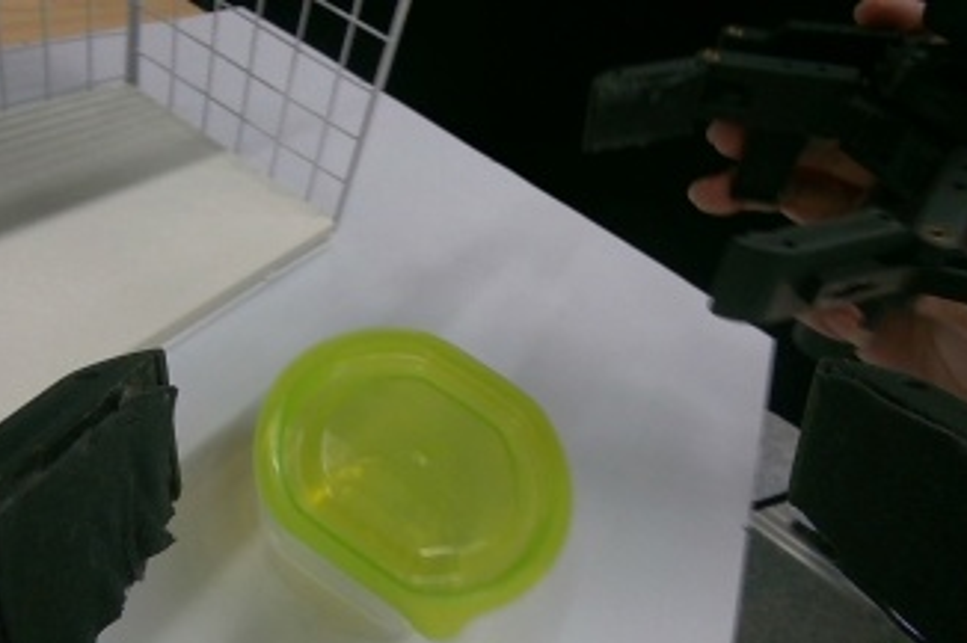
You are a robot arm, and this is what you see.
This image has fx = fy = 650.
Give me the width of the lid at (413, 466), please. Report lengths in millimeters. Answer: Probably around 100 mm.
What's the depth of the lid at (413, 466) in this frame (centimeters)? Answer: I'd estimate 20.7 cm.
